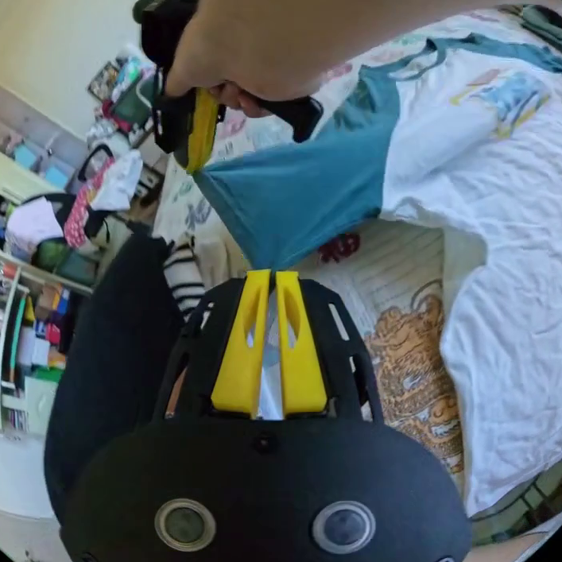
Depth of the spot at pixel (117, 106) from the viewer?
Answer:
114.8 centimeters or so.
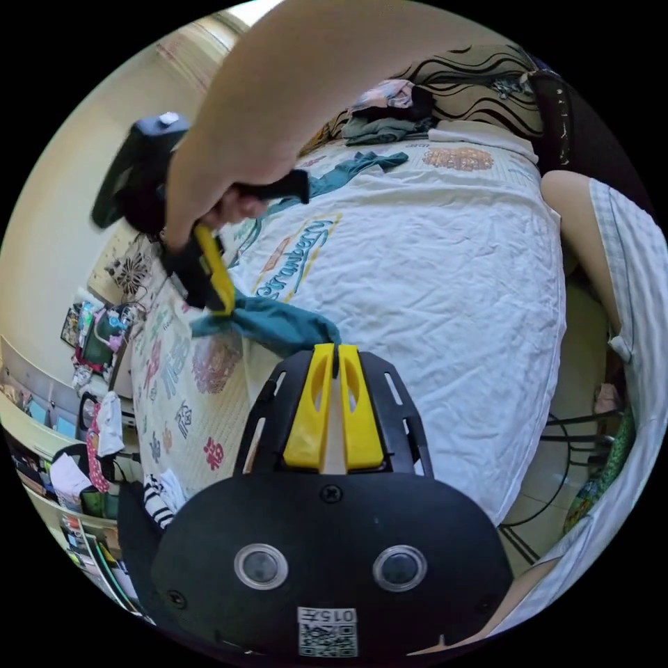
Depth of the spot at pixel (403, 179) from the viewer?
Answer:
30.9 centimeters or so.
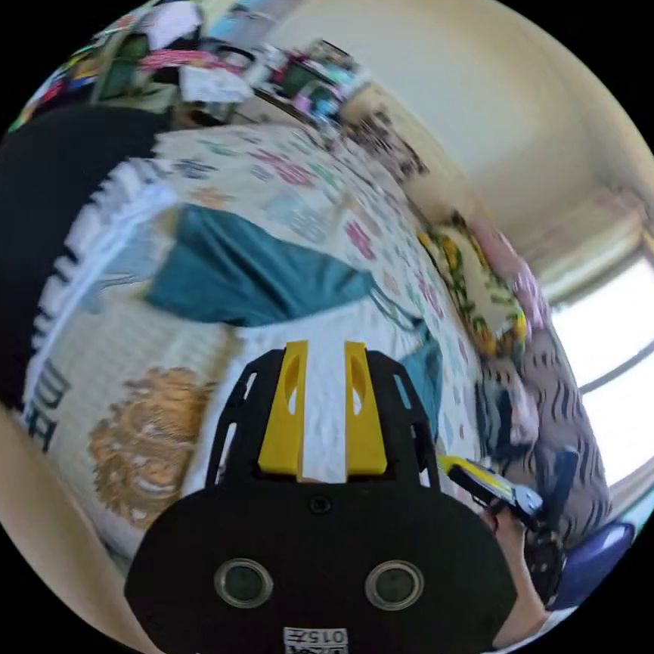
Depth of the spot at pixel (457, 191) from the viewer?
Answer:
160.7 centimeters or so.
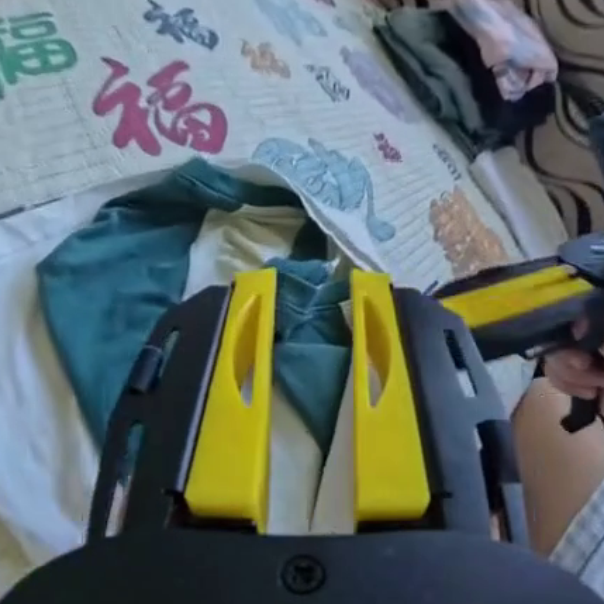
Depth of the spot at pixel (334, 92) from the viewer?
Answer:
49.1 centimeters or so.
